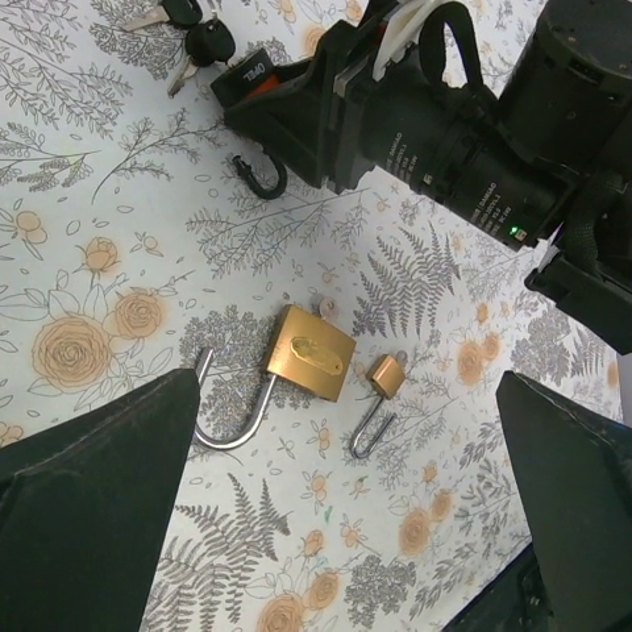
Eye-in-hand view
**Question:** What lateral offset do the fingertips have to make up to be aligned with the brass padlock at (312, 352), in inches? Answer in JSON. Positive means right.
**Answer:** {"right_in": -1}

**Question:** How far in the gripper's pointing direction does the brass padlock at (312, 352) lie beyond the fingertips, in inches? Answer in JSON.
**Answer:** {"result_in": 5}

